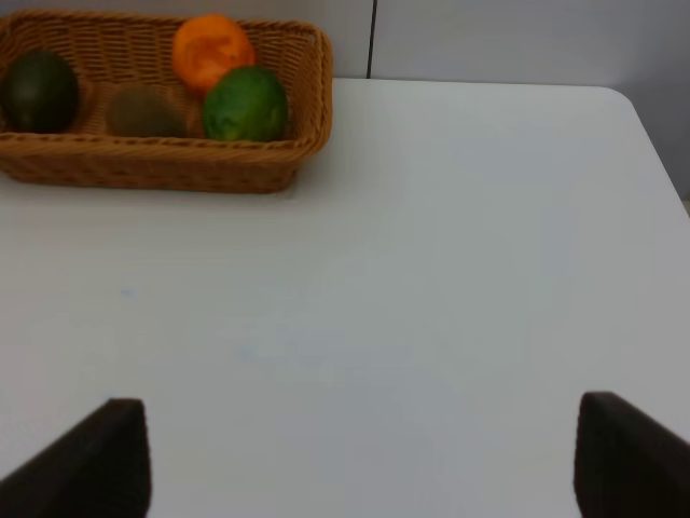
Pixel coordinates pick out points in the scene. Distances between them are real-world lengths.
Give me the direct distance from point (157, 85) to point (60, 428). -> It's about 35.1 cm.
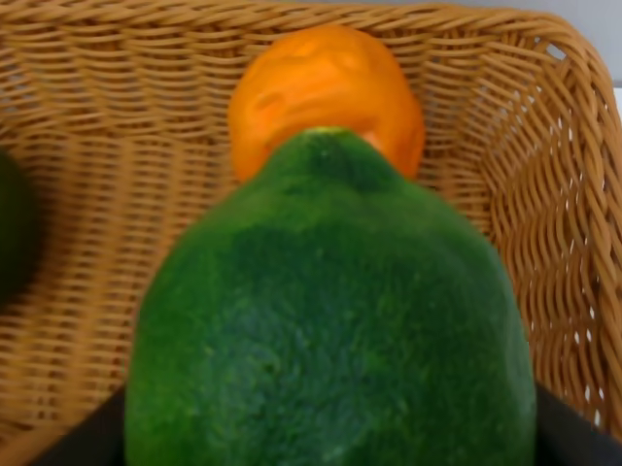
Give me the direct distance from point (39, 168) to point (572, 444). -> It's about 24.0 cm.
